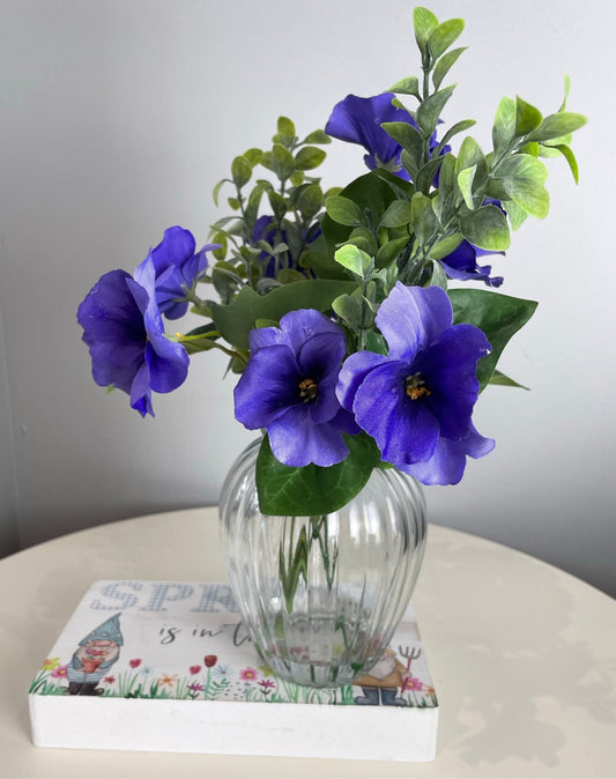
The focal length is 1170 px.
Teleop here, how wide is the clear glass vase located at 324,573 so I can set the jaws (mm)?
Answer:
120 mm
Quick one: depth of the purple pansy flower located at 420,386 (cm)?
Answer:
51 cm
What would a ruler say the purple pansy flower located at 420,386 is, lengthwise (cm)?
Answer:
8 cm
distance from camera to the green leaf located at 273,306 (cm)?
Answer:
56 cm
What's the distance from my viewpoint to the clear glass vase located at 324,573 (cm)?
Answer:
62 cm
